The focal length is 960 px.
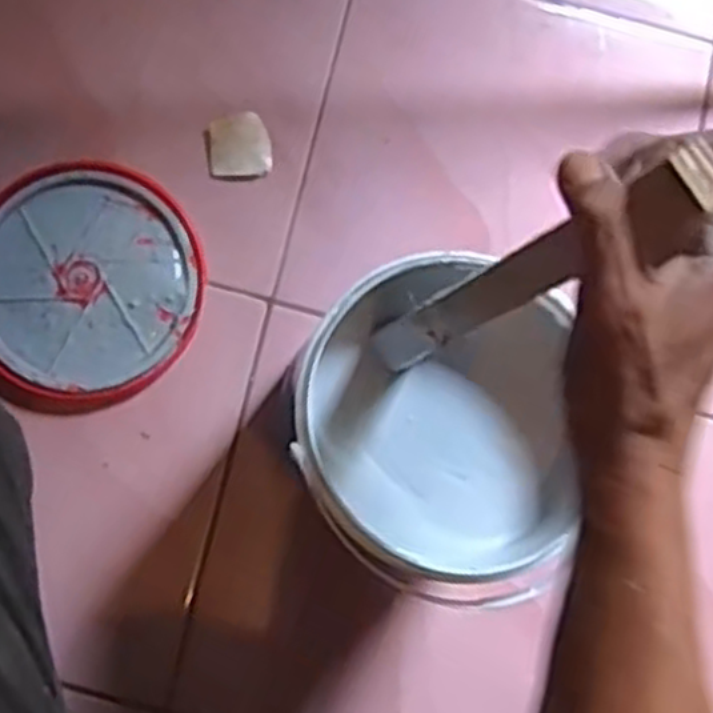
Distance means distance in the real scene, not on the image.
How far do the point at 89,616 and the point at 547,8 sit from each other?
591 millimetres

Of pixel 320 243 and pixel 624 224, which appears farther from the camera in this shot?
pixel 320 243

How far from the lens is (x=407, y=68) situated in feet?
2.50

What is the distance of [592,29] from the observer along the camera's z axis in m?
0.79

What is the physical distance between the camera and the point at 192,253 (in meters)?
0.72

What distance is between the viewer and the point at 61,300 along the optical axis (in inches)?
27.49

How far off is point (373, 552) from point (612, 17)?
0.50m

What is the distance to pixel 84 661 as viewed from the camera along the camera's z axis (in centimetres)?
67.8

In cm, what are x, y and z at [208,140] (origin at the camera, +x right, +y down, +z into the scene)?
(-11.5, -16.8, 73.0)

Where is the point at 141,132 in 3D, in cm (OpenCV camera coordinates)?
(-16.7, -17.4, 72.4)

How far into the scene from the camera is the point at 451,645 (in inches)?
28.47

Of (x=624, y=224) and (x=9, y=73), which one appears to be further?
(x=9, y=73)

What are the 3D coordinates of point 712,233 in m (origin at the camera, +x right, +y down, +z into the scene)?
(0.131, -0.047, 0.373)

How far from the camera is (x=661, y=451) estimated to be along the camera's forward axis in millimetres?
381

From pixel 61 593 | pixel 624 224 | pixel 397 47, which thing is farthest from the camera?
pixel 397 47

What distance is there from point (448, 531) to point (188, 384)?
232 mm

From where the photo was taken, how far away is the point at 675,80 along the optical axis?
0.80 metres

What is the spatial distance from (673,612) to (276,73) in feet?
1.71

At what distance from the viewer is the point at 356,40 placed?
76.0cm

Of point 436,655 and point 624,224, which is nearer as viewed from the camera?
point 624,224

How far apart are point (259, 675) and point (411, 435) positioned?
0.757 feet

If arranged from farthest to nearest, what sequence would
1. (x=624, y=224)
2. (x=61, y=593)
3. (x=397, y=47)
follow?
(x=397, y=47)
(x=61, y=593)
(x=624, y=224)

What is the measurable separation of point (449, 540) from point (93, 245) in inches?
13.16
